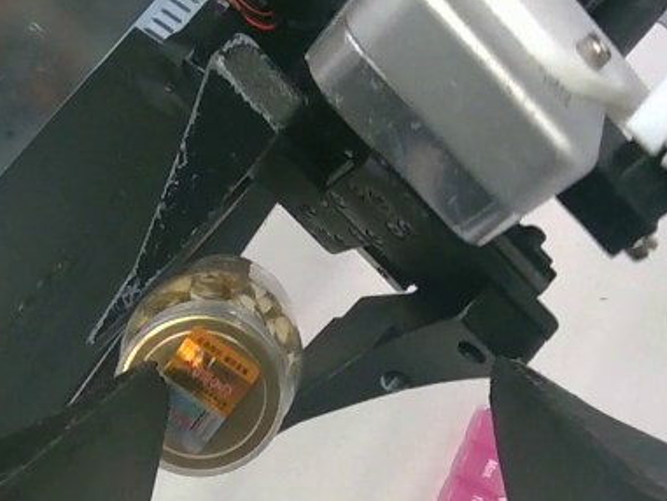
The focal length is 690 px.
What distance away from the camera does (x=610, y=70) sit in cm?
10.3

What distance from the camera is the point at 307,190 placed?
21.8 centimetres

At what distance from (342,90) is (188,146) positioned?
7.9cm

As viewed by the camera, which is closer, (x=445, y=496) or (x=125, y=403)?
(x=125, y=403)

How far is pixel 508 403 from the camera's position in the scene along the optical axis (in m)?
0.135

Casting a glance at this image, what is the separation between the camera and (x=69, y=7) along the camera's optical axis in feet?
1.686

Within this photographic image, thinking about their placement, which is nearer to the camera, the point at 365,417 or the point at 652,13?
the point at 652,13

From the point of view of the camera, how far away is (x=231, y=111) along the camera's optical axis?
6.38 inches

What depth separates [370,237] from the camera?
0.214 metres

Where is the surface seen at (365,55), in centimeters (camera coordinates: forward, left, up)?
(10.4, -0.5, 2.9)

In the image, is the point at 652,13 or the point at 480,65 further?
the point at 652,13

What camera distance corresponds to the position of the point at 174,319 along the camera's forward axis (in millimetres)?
161

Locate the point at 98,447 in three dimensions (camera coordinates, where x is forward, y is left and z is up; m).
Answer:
(0.107, 0.038, -0.032)

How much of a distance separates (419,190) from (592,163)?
0.092ft

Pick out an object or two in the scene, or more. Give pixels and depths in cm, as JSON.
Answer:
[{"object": "bottle", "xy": [210, 365], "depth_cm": 16.1}]

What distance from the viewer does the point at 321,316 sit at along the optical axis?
1.654 feet

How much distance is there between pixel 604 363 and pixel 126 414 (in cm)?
51.4

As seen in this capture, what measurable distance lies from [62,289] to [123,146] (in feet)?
0.370
